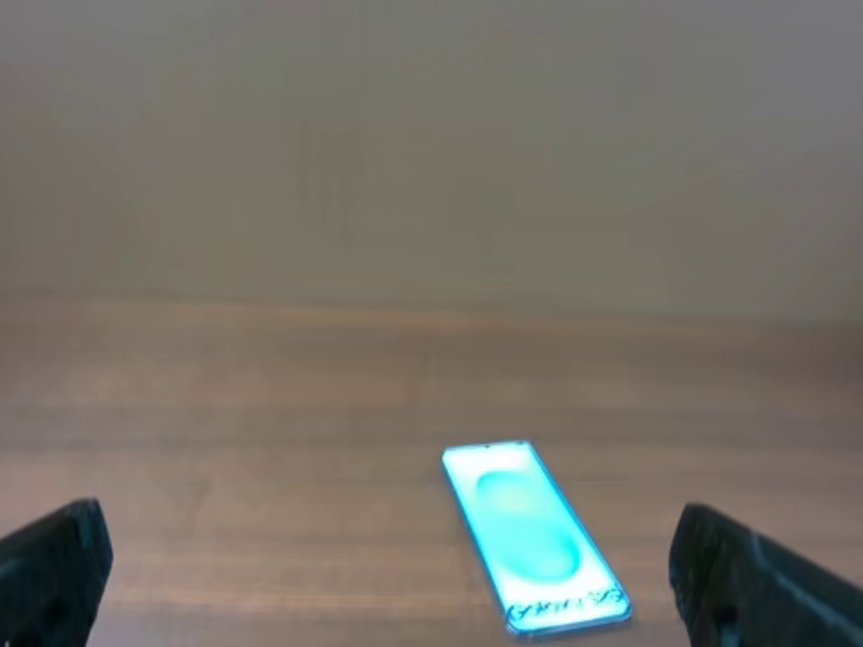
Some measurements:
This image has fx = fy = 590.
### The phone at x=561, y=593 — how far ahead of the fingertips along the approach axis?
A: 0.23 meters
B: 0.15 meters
B

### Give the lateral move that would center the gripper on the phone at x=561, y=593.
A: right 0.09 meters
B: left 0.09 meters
A

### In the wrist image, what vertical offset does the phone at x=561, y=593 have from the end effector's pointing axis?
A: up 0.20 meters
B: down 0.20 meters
B

